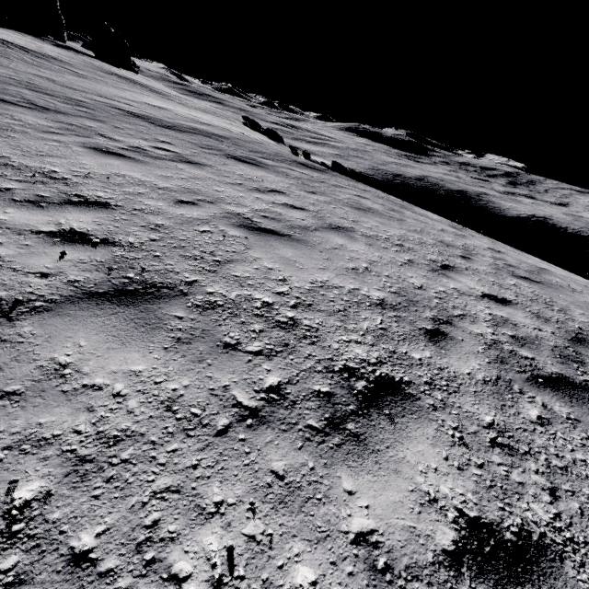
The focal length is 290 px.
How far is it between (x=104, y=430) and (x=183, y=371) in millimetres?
542

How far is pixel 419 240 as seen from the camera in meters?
6.70

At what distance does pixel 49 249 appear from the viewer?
2732mm

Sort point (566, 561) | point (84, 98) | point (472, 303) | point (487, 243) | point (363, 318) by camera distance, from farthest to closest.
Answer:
point (84, 98), point (487, 243), point (472, 303), point (363, 318), point (566, 561)

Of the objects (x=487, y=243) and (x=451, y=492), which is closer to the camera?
(x=451, y=492)

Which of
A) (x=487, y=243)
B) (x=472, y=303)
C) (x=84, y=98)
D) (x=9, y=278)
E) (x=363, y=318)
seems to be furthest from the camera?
(x=84, y=98)

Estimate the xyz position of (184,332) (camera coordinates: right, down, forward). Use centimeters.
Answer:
(-85, 30, 229)

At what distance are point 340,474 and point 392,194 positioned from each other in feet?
280

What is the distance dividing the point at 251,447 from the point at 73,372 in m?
1.16

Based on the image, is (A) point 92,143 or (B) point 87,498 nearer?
(B) point 87,498

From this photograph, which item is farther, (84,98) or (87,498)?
(84,98)

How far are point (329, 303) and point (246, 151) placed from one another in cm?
1002

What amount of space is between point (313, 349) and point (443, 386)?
1.18 metres

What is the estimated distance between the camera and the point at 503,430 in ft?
7.55

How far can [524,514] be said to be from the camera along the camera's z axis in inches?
69.0

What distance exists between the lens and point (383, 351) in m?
2.76

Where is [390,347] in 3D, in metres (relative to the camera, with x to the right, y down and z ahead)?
(0.93, 0.51, 2.84)

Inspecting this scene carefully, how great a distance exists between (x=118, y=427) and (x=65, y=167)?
195 inches

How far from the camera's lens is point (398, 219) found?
8070 mm

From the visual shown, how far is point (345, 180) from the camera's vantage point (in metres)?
12.4

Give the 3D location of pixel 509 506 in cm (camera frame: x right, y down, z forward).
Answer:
(129, 128, 177)

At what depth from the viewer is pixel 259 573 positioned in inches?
48.4

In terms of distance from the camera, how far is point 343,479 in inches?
65.1
